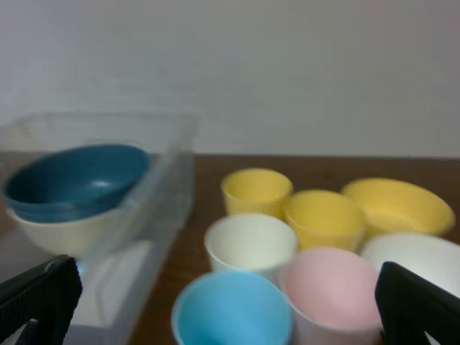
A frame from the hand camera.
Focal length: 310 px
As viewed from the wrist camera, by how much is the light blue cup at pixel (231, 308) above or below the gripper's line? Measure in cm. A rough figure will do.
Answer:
Down 13cm
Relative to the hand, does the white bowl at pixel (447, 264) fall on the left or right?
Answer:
Right
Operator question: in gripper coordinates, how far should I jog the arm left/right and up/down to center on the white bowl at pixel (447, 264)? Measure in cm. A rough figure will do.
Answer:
Right 22cm / down 14cm
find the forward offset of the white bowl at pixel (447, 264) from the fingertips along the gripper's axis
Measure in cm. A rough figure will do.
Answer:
17cm
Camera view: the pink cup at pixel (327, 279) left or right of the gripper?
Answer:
Right
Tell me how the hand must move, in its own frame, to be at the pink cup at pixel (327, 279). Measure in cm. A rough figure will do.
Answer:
Right 9cm / down 12cm / forward 13cm
